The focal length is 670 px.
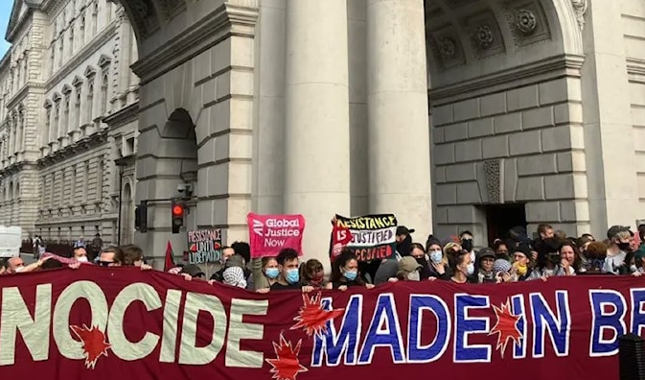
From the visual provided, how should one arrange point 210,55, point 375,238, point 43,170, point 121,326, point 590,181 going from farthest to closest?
point 43,170 → point 590,181 → point 210,55 → point 375,238 → point 121,326

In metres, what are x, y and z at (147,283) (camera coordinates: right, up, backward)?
(-1.68, -0.89, -6.57)

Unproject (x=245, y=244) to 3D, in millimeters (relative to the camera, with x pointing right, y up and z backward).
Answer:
(-1404, -989, -12476)

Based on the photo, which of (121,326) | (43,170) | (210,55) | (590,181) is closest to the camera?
(121,326)

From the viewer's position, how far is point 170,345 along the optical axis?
6471mm

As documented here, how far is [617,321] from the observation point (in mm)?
7422

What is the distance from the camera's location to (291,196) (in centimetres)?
1290

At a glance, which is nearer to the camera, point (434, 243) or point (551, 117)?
point (434, 243)

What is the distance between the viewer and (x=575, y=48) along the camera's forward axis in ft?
58.8

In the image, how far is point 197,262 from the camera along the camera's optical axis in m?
13.5

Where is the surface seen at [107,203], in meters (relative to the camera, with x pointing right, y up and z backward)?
(-15.40, -0.97, -49.06)

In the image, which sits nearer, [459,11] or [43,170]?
[459,11]

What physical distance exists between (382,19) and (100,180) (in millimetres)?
40936

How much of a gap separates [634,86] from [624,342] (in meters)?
14.9

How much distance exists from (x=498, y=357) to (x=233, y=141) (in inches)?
318

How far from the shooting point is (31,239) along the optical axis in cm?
6888

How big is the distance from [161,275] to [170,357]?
766 mm

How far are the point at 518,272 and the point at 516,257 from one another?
13.3 inches

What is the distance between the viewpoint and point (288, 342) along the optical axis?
22.1ft

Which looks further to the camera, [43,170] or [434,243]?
[43,170]

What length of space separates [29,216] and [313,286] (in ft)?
227

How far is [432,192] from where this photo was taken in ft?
73.0

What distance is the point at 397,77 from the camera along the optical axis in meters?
13.7
